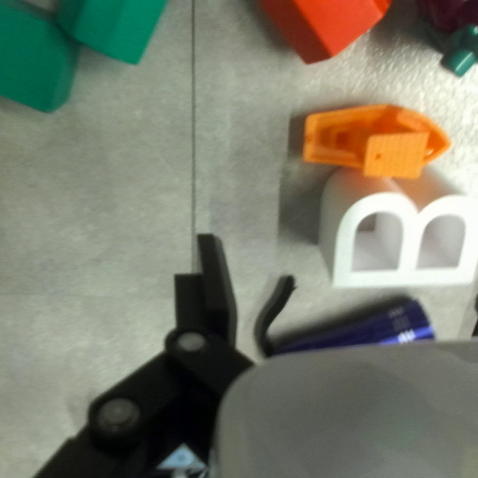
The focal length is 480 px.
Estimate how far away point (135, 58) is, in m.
0.20
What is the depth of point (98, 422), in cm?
9.3
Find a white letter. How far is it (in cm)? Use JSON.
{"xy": [410, 278], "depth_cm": 23.0}
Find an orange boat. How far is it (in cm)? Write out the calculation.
Pixel: (395, 153)
Opposite edges: (305, 136), (450, 144)
Size in the image = sqrt((450 - 305)^2 + (144 - 136)^2) = 145 px
Physical size: about 6.6 cm
Distance = focal length * physical size / size in the image = 480 * 6.6 / 145 = 21.8 cm
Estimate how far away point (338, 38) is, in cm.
18.4
